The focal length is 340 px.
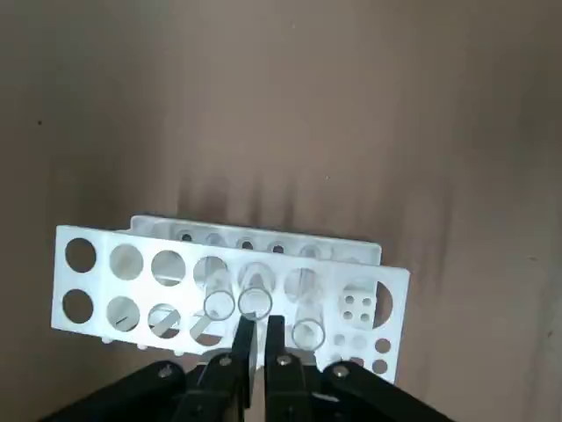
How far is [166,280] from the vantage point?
8.45 inches

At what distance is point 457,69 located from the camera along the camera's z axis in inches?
10.68

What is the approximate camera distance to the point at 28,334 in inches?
13.08

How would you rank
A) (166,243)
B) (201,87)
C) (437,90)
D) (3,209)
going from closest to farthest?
1. (166,243)
2. (437,90)
3. (201,87)
4. (3,209)

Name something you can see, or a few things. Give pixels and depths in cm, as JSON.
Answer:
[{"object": "white plastic rack", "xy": [132, 263], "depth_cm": 21.9}]

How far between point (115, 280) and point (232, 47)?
0.21m

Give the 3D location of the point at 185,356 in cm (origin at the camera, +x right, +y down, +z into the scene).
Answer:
(-9.0, 13.4, 31.4)

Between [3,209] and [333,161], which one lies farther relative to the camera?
[3,209]

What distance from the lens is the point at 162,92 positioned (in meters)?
0.30

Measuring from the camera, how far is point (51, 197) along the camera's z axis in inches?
12.58

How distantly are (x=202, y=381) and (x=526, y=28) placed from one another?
0.33 m

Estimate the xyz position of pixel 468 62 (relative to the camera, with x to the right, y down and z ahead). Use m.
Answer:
(0.149, -0.120, 0.270)

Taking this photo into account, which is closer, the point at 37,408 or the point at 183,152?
the point at 183,152

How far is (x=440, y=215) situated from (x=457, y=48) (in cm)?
13.5

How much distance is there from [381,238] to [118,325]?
208mm

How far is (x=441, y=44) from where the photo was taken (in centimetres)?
27.1

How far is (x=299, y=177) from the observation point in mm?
292

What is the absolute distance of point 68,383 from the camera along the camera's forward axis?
0.33 metres
